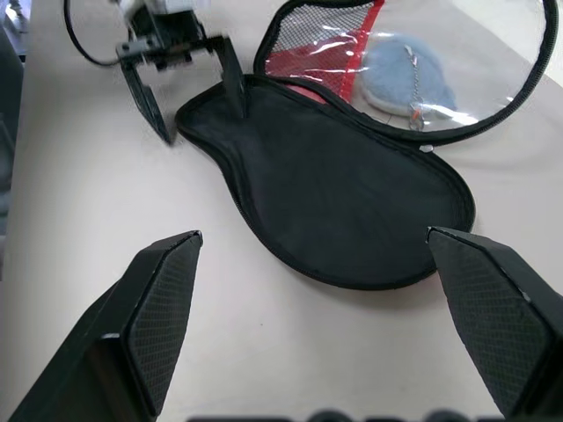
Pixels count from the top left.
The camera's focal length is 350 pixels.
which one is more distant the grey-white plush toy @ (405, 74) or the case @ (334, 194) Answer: I think the grey-white plush toy.
